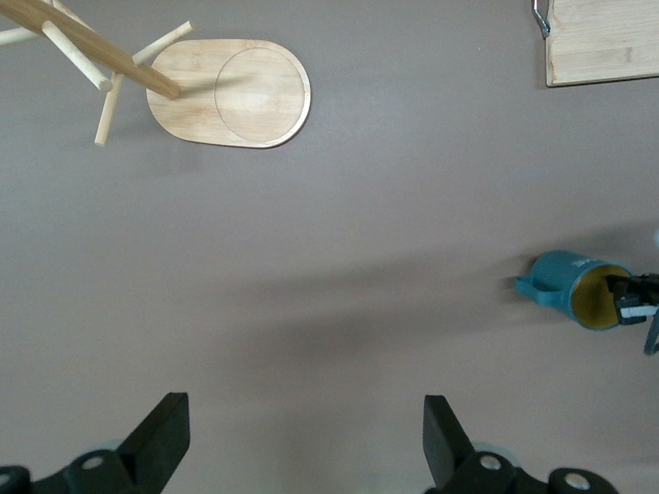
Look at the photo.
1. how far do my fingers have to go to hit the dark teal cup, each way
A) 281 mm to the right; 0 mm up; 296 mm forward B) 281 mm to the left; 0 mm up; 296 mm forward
A
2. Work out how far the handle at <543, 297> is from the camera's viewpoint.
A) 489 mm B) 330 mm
A
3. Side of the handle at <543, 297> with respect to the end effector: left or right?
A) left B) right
B
